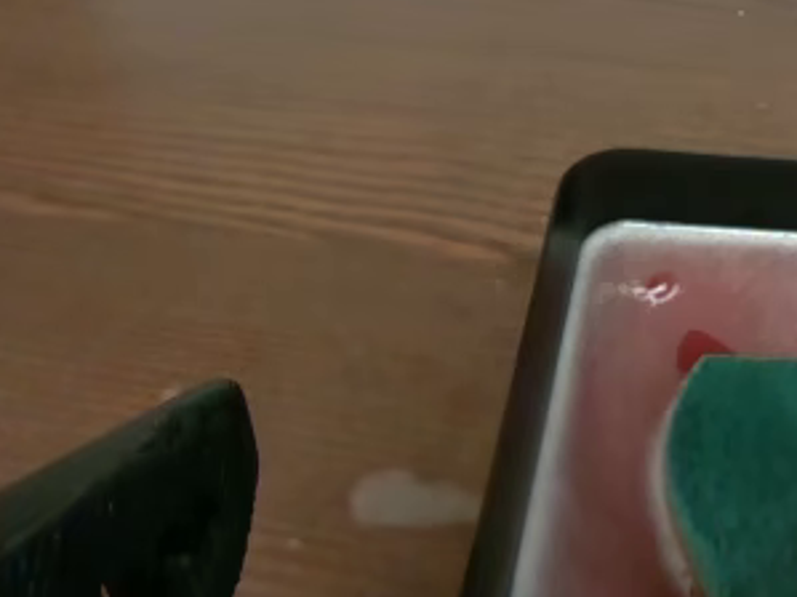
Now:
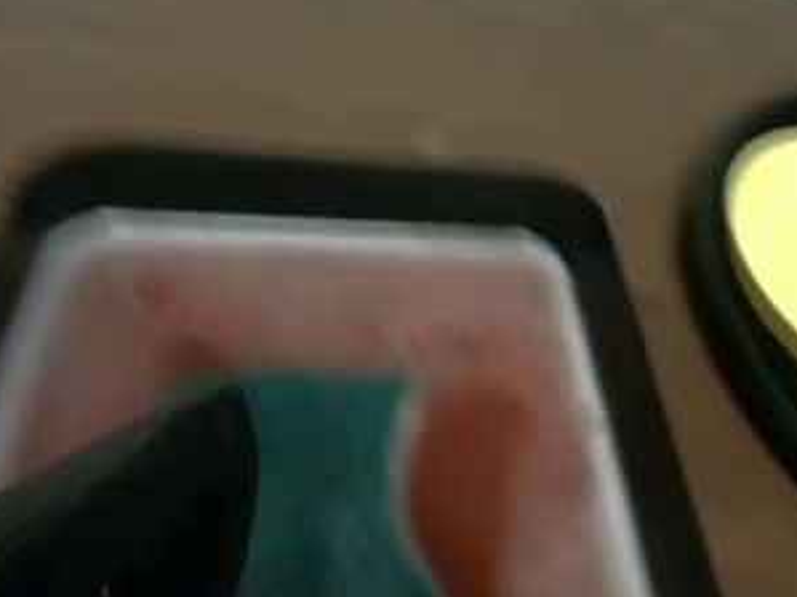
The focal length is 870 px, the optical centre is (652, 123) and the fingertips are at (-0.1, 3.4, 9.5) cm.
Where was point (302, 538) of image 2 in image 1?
out of view
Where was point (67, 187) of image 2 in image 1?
[587, 189]
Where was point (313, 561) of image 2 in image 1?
out of view
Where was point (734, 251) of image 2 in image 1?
out of view
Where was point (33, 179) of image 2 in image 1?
[560, 180]
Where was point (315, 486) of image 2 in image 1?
out of view
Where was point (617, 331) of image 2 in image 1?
out of view
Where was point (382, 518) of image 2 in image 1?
out of view
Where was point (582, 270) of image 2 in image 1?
out of view
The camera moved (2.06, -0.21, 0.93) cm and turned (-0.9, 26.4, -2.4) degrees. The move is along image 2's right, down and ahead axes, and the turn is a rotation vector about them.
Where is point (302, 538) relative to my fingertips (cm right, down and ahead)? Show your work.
In image 1: out of view, so can't triangulate
Depth ~ 20.9 cm
Right of the camera ~ -8.5 cm
Down from the camera ~ 10.1 cm
From the fingertips = (right, down, depth) - fingertips = (-8.5, 10.1, 20.9) - (-0.1, 3.4, 9.5) = (-8.4, 6.7, 11.4) cm
Would the fingertips close on that exact spot? no
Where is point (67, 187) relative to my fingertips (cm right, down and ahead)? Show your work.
In image 1: (587, 189)
Lens distortion: too large to triangulate
Depth ~ 27.4 cm
Right of the camera ~ -18.7 cm
Down from the camera ~ 2.1 cm
From the fingertips = (right, down, depth) - fingertips = (-18.7, 2.1, 27.4) - (-0.1, 3.4, 9.5) = (-18.6, -1.3, 17.9) cm
Would the fingertips close on that exact spot? no
